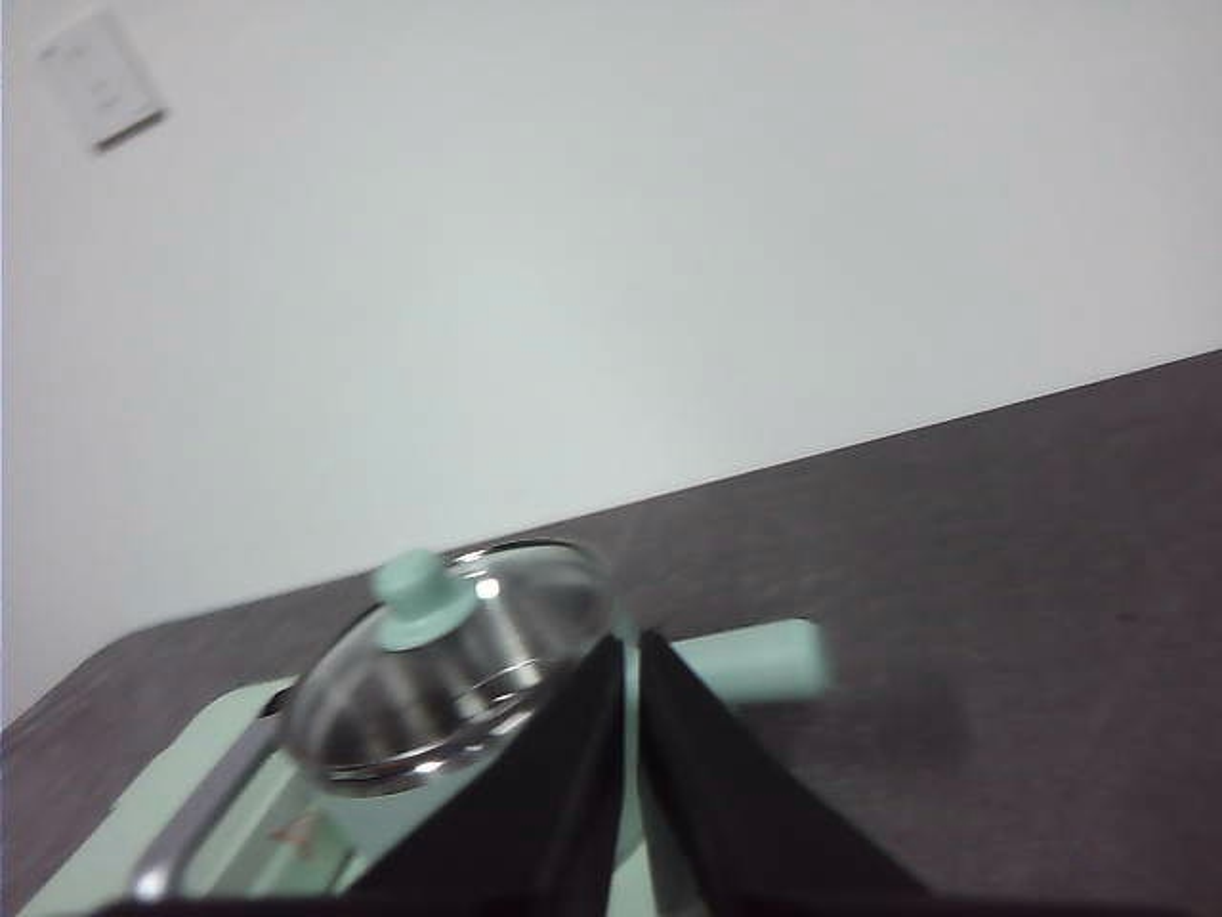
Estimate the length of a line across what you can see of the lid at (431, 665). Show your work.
Physical span ≈ 15.4 cm
Edges: (324, 782), (547, 541)
Span in the image = sqrt((547 - 324)^2 + (782 - 541)^2) = 328 px
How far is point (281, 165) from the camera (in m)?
0.768
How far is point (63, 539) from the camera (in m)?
1.015
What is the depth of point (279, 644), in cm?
83.7
